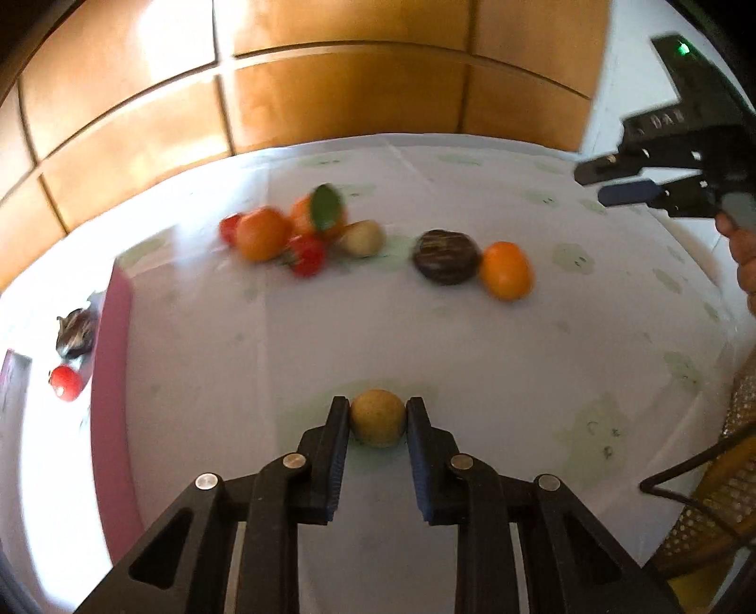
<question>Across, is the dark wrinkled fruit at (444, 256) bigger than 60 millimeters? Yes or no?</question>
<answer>no</answer>
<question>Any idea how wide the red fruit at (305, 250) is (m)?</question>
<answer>0.026 meters</answer>
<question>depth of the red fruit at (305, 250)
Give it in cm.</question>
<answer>17.0 centimeters</answer>
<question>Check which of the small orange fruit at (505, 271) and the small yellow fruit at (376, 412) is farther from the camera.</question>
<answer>the small orange fruit</answer>
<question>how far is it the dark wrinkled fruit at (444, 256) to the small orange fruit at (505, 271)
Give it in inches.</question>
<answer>1.5 inches</answer>
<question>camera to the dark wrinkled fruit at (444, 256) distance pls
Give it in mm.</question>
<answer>171 millimeters</answer>
